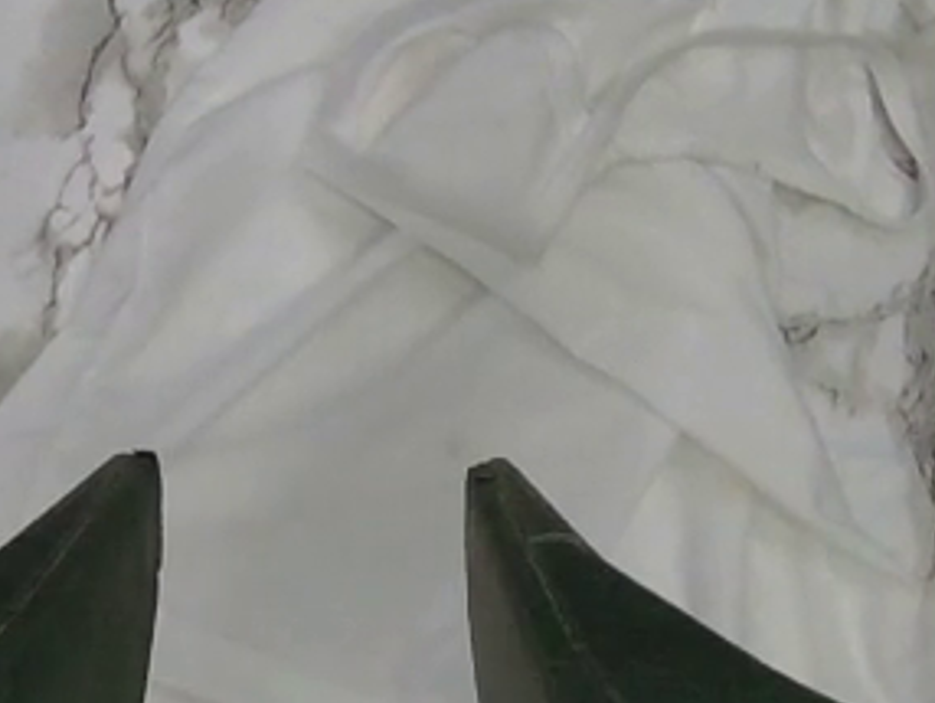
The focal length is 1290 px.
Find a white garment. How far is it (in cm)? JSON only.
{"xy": [433, 237], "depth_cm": 36.0}
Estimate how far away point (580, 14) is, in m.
0.370
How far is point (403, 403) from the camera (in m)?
0.354
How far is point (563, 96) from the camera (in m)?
0.345
